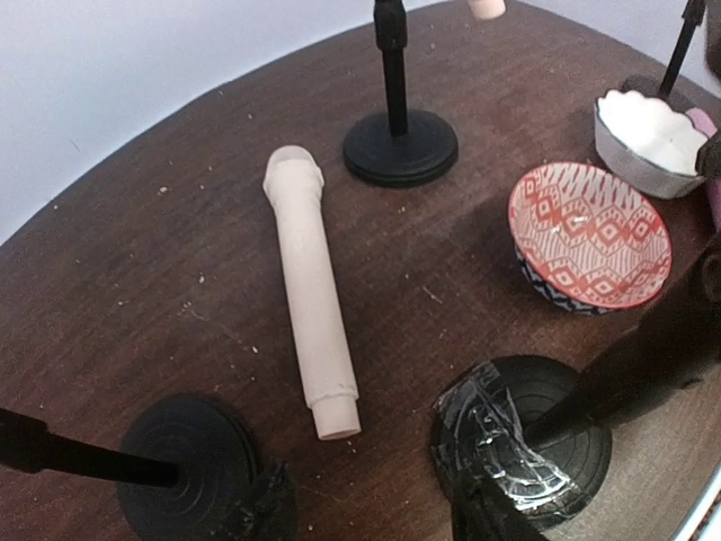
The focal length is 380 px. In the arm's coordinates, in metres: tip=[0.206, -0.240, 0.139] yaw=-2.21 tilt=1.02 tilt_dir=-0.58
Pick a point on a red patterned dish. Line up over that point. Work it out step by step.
Red patterned dish: pixel (589, 236)
Spot straight below the gripper: (395, 494)
Error right in the picture ≈ 0.155 m
Error up in the picture ≈ 0.165 m
Picture right, in the arm's axes = (cos(yaw), sin(yaw)) = (cos(-2.21), sin(-2.21)) = (-0.597, -0.803)
Picture up, in the arm's axes = (-sin(yaw), cos(yaw)) = (0.803, -0.597)
Move = error right · picture right + error up · picture up = 0.155 · (-0.597, -0.803) + 0.165 · (0.803, -0.597) = (0.040, -0.223) m
Goal = tip + move = (0.206, -0.240) + (0.040, -0.223) = (0.246, -0.463) m
Distance to move = √(0.040² + (-0.223)²) = 0.227 m
Lined up before moving (within 0.02 m)? 0.227 ≥ 0.02, so no
